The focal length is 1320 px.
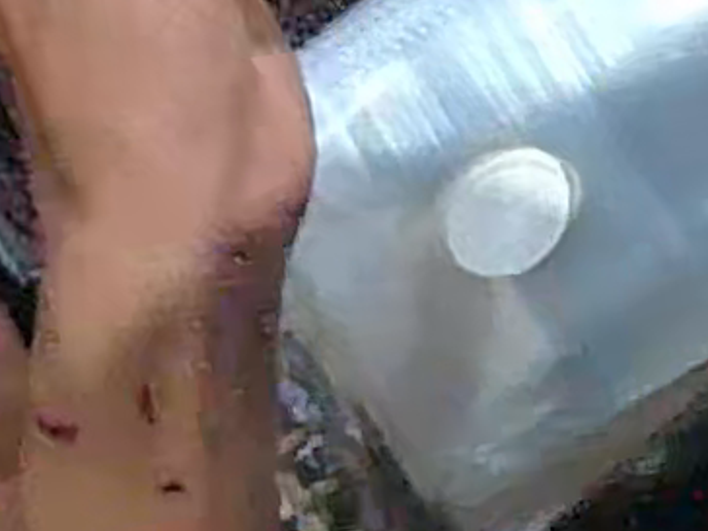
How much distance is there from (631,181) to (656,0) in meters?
0.056

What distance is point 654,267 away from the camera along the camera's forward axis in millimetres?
411

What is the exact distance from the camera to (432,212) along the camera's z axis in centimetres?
41.6

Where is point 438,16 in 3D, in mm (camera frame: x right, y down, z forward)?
(27, -79, 421)

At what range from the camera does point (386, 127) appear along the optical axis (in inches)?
16.48

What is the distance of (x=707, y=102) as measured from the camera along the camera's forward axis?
0.399 m

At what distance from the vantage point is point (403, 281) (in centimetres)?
41.8

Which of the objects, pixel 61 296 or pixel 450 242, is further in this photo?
pixel 450 242

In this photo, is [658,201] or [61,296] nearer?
[61,296]

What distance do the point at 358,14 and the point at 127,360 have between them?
8.19 inches

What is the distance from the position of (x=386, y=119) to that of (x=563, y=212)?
0.207ft

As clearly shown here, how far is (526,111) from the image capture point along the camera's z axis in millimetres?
406

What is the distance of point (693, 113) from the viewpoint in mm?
400

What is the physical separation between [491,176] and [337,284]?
6.0cm

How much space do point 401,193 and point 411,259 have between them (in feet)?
0.069

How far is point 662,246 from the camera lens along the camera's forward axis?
410mm

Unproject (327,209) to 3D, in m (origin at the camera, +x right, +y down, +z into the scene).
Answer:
(-0.008, -0.018, 0.421)

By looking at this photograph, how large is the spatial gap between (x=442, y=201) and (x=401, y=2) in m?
0.066

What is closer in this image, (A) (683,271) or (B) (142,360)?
(B) (142,360)

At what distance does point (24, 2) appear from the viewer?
24.3 centimetres

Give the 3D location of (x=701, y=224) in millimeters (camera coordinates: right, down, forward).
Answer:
(108, -13, 407)
